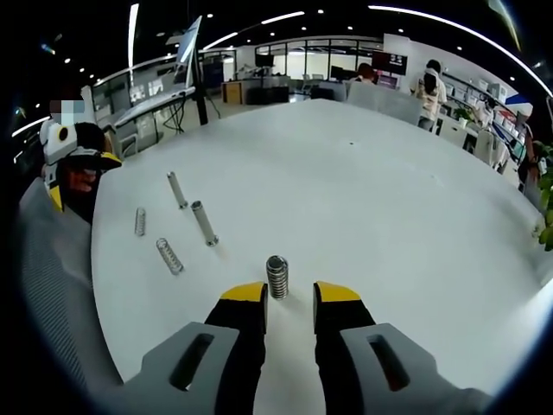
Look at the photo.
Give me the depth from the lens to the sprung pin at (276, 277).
Approximately 0.125 meters.

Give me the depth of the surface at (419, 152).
Approximately 0.422 meters.

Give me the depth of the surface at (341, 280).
Approximately 0.162 meters.

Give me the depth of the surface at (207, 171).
Approximately 0.321 meters.

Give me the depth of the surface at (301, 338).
Approximately 0.121 meters.

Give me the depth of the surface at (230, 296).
Approximately 0.086 meters.

